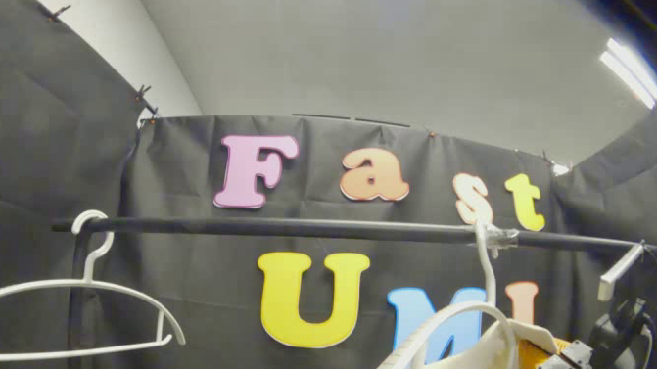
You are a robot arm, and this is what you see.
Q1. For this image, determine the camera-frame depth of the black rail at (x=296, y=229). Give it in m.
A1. 0.285 meters, roughly.

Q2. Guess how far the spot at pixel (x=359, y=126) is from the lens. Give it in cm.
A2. It's about 130.8 centimeters away.

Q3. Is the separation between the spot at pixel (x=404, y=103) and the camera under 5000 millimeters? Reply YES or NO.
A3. YES.

